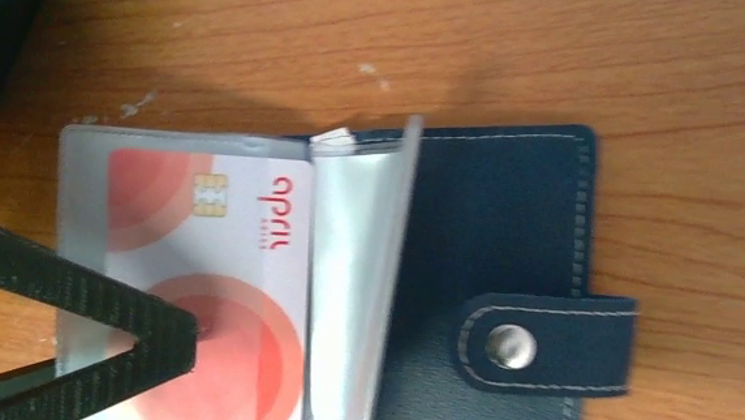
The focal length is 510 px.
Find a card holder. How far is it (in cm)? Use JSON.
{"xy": [499, 345], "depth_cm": 11.1}
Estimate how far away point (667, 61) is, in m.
0.121
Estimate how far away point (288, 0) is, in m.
0.149
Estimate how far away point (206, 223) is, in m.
0.141
